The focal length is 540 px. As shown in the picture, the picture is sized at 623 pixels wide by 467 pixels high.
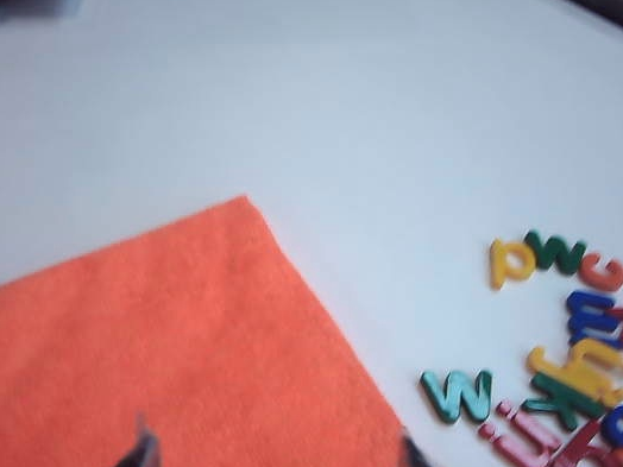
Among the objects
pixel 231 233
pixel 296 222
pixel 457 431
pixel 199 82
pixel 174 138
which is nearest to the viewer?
pixel 457 431

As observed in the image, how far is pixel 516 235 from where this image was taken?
31.2 centimetres

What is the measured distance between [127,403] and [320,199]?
0.517ft

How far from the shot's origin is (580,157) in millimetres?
359

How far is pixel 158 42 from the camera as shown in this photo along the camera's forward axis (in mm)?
434

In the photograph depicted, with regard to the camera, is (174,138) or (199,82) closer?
(174,138)

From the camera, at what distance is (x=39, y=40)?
0.43 metres

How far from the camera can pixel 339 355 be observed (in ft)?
0.78

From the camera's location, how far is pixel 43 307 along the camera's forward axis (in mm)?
258

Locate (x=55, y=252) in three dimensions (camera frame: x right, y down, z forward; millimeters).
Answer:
(-137, 10, 295)

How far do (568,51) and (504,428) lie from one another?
34.1cm

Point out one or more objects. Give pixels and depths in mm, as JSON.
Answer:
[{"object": "letter magnets", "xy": [570, 365], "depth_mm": 252}, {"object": "orange cloth", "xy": [167, 390], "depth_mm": 231}]

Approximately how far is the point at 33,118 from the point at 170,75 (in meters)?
0.10

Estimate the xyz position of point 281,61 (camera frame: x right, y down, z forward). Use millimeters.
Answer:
(-24, -135, 423)

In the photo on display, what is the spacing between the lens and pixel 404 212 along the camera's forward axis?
12.65 inches

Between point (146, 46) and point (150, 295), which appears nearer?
point (150, 295)

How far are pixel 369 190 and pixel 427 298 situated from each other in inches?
3.28

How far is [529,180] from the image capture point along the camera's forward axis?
34.2 cm
